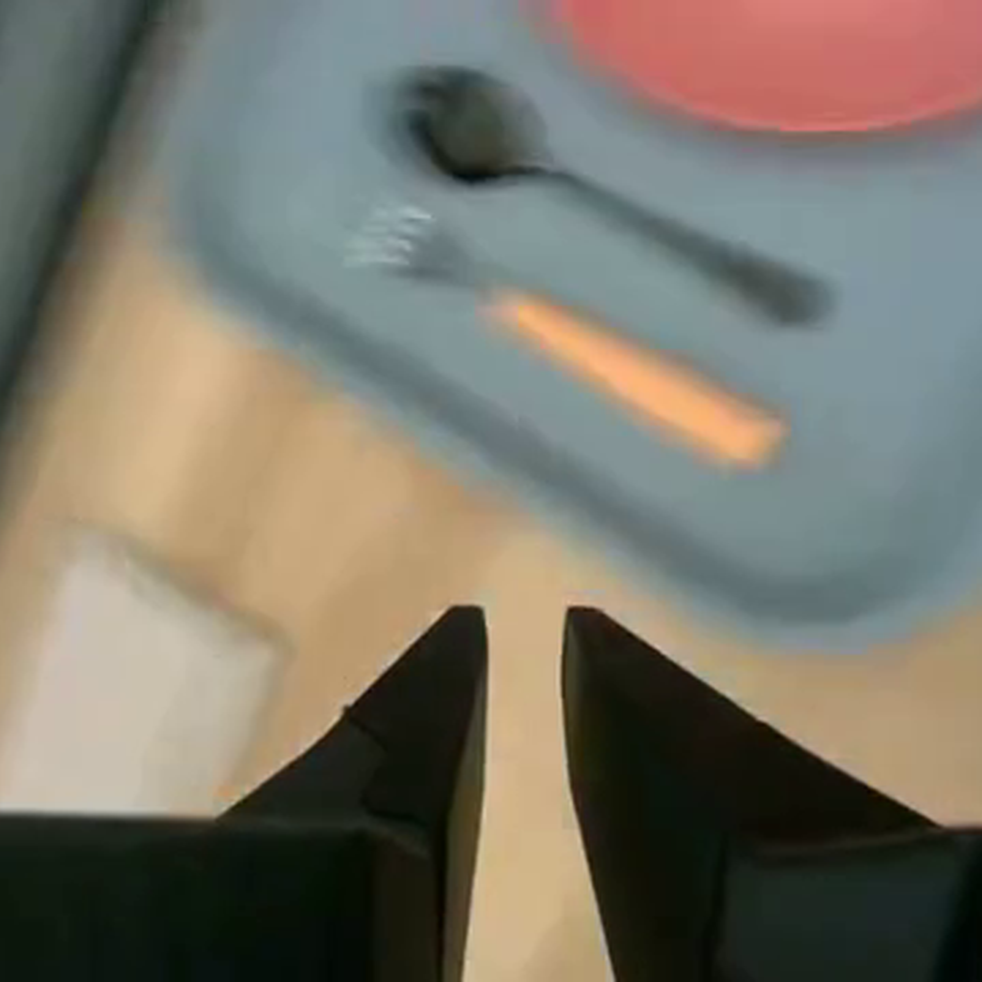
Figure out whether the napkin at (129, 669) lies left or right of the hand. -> Aligning the TCP with the napkin at (129, 669) requires a shift to the left.
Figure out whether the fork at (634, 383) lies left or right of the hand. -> Aligning the TCP with the fork at (634, 383) requires a shift to the right.
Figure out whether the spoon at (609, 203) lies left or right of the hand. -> Aligning the TCP with the spoon at (609, 203) requires a shift to the right.
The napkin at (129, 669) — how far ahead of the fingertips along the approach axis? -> For the fingertips to be even with the napkin at (129, 669), the arm must advance 9.9 inches.
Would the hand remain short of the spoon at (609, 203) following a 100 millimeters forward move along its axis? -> Yes
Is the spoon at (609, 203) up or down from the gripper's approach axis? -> For pointing at the spoon at (609, 203), the required vertical shift in the end effector's frame is up.
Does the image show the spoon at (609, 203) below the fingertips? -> No.
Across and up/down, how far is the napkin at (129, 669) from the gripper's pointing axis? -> The in-plane displacement from the gripper axis to the napkin at (129, 669) amounts to 5.9 inches left and 6.0 inches down.
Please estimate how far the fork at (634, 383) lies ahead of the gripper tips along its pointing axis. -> Counting only the direction the gripper points, the fork at (634, 383) is ahead of the jaw tips by 8.4 inches.
